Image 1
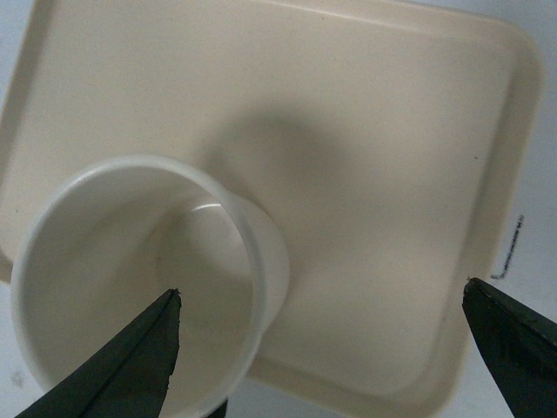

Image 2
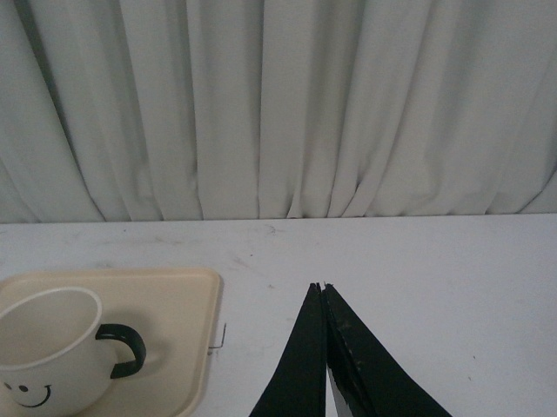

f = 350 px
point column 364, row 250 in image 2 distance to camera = 54.7 cm
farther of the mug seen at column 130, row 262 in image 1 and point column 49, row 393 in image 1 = The mug seen at column 130, row 262 in image 1
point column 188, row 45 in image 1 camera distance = 21.1 cm
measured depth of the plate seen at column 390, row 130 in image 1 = 19.0 cm
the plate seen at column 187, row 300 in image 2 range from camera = 44.8 cm
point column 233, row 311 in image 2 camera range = 43.0 cm
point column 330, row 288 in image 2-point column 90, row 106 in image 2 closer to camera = Point column 330, row 288 in image 2
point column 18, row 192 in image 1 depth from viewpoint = 22.3 cm
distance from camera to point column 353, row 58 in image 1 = 19.6 cm
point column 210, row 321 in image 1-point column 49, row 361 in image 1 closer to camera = Point column 49, row 361 in image 1
